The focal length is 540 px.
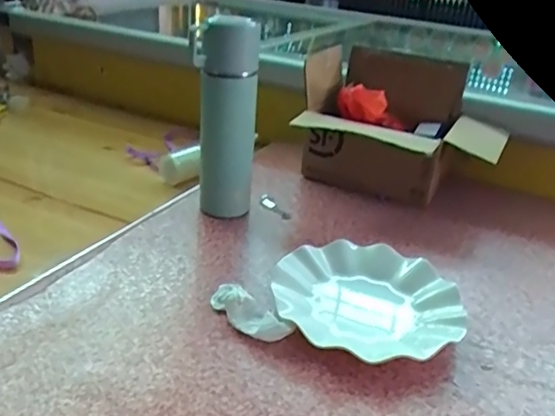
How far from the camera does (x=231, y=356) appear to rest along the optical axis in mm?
468

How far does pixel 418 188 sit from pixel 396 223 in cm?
6.4

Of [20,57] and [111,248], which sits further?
[20,57]

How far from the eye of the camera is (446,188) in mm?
775

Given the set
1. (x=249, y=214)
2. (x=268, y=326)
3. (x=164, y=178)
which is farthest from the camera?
(x=164, y=178)

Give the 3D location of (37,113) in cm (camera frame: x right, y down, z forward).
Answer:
(-45.2, -17.8, 101.7)

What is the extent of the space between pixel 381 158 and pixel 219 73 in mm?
260

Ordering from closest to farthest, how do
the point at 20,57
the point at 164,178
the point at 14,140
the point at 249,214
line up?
the point at 249,214, the point at 164,178, the point at 14,140, the point at 20,57

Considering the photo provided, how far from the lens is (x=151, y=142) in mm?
1004

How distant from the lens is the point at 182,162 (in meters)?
0.779

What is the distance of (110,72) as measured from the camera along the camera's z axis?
3.428 ft

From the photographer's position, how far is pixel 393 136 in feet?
2.235

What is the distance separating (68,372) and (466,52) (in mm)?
1738

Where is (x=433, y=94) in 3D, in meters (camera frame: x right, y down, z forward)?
(0.230, -0.167, 0.796)

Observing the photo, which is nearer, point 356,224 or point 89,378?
point 89,378

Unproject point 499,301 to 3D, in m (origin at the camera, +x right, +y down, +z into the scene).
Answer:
(0.233, 0.098, 0.567)

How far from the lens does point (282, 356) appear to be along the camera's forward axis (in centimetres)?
47.3

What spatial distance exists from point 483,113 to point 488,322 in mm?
365

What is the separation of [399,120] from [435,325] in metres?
0.407

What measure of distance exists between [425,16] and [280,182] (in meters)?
1.353

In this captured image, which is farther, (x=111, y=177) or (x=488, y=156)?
(x=111, y=177)

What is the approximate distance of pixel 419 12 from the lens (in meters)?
1.875

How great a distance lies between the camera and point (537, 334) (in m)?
0.524
